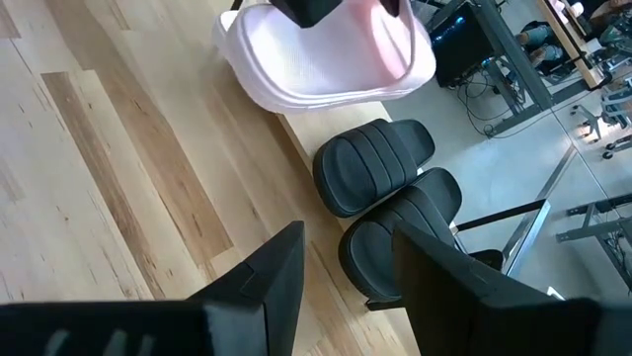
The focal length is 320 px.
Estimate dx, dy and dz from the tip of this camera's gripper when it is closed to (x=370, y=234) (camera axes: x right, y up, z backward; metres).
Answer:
(0.042, -0.042, -0.238)

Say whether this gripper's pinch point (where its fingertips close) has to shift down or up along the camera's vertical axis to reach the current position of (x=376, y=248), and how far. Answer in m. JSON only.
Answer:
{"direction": "down", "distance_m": 0.057}

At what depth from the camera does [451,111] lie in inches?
106.97

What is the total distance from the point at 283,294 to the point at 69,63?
1.248 ft

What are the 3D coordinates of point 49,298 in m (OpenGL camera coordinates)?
(-0.212, -0.093, -0.246)

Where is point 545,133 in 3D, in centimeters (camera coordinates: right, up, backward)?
(259.7, 53.0, -369.1)

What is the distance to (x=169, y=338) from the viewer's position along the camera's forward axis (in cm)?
3.6

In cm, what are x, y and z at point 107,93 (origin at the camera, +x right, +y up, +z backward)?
(-22.5, 8.9, -33.1)

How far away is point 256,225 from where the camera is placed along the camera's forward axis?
367 mm

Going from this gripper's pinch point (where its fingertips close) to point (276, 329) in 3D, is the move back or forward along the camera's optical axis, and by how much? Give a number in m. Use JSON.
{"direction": "back", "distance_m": 0.043}

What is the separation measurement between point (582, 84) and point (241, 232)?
2.968 meters

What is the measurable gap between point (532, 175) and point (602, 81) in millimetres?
1110

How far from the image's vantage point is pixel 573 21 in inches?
94.94

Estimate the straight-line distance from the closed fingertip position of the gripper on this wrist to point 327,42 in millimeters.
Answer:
261

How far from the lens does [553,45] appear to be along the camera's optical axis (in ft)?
7.942

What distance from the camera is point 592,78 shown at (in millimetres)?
2202

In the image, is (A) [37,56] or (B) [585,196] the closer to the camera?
(A) [37,56]

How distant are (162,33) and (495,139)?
10.339ft

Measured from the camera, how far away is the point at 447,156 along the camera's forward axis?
2412 mm

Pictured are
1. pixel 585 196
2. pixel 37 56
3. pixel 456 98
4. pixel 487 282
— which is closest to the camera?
pixel 487 282

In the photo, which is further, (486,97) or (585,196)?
(585,196)

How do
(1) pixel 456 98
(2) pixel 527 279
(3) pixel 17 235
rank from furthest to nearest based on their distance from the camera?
(1) pixel 456 98, (2) pixel 527 279, (3) pixel 17 235

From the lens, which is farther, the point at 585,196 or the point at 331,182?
the point at 585,196

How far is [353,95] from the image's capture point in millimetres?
299

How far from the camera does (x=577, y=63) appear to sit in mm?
2237

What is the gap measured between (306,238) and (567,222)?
346.5cm

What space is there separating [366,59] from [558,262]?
3.110 metres
